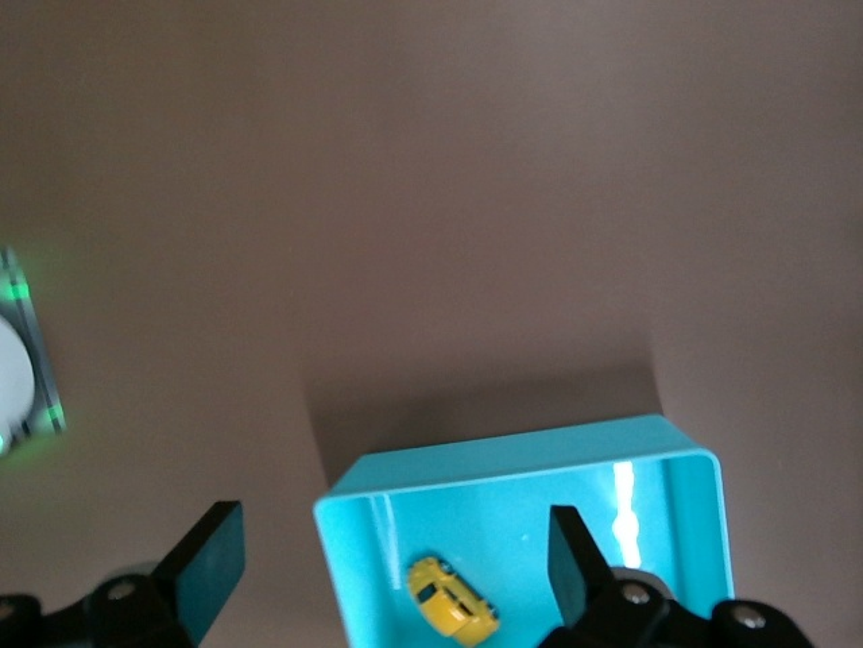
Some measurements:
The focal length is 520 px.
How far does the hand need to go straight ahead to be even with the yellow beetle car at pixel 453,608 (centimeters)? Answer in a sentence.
The gripper's remaining advance to be level with the yellow beetle car at pixel 453,608 is 31.9 cm.

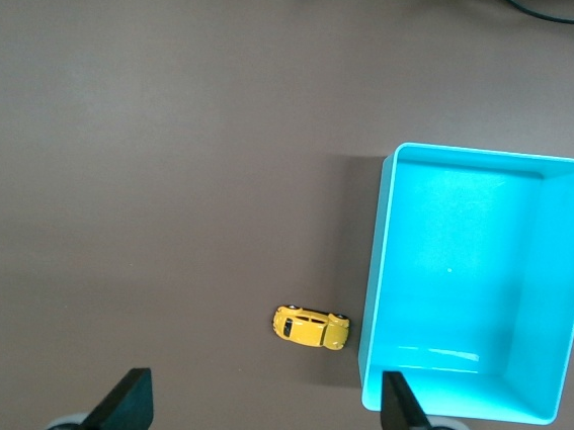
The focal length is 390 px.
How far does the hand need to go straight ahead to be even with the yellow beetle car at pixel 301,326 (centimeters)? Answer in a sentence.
The gripper's remaining advance to be level with the yellow beetle car at pixel 301,326 is 36.0 cm.

